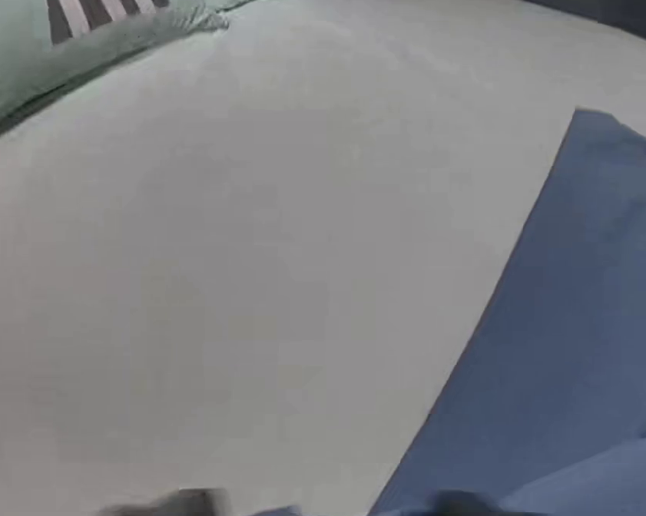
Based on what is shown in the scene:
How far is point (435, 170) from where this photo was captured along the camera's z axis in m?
0.269

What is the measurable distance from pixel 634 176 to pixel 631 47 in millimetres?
812

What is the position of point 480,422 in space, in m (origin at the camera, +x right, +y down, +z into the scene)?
(0.057, 0.058, 0.143)

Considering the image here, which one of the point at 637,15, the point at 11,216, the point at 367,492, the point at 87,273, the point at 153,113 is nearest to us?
the point at 367,492

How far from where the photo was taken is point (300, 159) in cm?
27.7

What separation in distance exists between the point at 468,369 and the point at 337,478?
0.066 m

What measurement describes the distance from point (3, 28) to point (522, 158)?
499 mm

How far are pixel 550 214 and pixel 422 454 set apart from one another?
6.64 inches

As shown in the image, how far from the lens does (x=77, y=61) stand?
16.07 inches

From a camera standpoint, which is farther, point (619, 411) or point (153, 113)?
point (153, 113)

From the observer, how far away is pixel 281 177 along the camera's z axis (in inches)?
10.27

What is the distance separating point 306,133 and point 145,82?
221mm

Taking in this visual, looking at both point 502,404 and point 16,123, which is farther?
point 16,123

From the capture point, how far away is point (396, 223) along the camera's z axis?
0.748 ft

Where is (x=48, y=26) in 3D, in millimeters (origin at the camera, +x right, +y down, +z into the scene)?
(-287, -256, 371)

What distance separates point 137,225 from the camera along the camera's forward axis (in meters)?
0.231

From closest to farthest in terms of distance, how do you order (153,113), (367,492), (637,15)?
1. (367,492)
2. (153,113)
3. (637,15)

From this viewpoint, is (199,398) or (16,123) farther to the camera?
(16,123)

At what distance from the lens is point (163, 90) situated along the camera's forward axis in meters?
0.386

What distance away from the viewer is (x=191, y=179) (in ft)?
0.861

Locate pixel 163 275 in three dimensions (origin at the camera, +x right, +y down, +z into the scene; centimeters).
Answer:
(-7.6, 0.7, 20.0)

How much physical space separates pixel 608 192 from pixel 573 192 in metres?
0.030

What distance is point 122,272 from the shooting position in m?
0.203
